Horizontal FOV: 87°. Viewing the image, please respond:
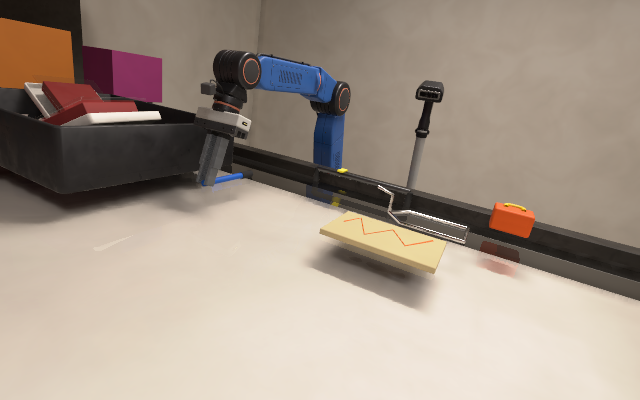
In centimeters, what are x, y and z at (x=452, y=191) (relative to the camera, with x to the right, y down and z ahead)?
(142.7, -9.2, 361.6)

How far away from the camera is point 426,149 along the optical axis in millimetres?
3648

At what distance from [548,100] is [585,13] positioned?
28.27 inches

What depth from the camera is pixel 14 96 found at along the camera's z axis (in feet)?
3.260

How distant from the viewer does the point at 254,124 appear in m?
4.625

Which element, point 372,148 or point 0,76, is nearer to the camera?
point 0,76

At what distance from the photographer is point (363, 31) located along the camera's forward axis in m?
3.689

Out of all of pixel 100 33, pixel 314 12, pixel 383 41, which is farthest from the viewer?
pixel 314 12

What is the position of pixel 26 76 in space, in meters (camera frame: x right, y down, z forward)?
(-1.350, -0.568, 1.544)

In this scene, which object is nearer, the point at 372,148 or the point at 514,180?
the point at 514,180

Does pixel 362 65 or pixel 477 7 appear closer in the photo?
pixel 477 7

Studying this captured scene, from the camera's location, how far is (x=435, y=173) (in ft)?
12.000

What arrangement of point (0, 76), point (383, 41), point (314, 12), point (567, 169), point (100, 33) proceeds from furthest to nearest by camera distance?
1. point (314, 12)
2. point (383, 41)
3. point (567, 169)
4. point (100, 33)
5. point (0, 76)

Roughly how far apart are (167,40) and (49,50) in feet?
6.005

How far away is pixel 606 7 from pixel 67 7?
13.539ft

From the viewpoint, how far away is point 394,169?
3.857 m

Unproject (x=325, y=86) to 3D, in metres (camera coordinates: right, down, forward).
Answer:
(0.018, -0.372, 1.101)

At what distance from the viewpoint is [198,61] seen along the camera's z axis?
141.70 inches

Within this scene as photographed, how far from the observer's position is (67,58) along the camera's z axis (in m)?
1.665

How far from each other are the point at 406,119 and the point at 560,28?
150.1cm

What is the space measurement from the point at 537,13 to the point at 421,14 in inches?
40.07

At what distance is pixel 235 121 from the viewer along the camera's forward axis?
29.81 inches

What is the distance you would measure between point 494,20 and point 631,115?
141.6cm
